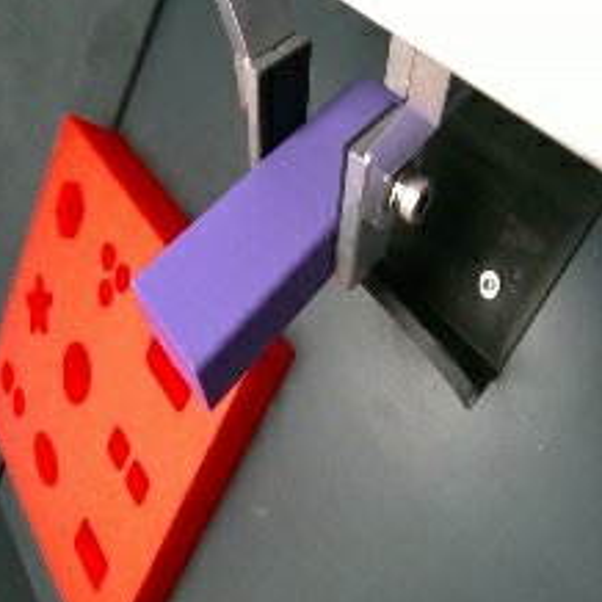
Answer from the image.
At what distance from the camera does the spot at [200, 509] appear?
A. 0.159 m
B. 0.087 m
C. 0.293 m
C. 0.293 m
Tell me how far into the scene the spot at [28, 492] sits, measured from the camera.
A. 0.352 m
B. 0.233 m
A. 0.352 m
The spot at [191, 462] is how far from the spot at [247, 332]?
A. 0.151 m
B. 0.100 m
A. 0.151 m
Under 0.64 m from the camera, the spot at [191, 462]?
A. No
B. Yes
B. Yes
